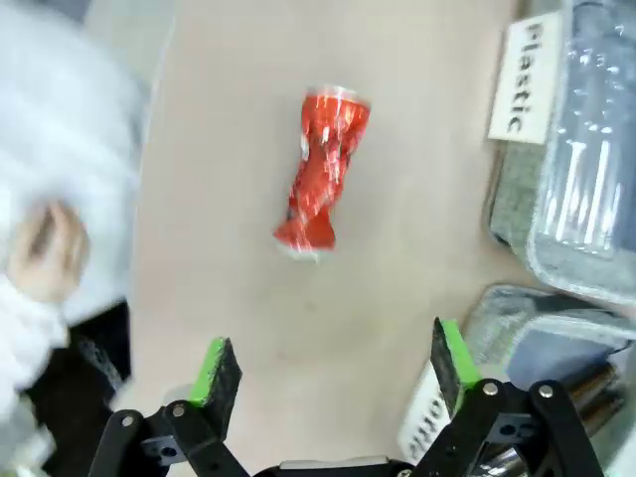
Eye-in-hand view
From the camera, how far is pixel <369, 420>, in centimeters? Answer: I'd estimate 34.5 cm.
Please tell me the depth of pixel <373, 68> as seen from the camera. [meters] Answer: Roughly 0.279 m from the viewpoint.
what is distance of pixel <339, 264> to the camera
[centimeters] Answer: Around 31.6 cm.
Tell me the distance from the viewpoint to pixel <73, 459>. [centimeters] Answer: Around 55.3 cm.
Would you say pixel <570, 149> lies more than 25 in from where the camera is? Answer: no
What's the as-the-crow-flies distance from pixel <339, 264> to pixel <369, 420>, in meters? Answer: ~0.173 m
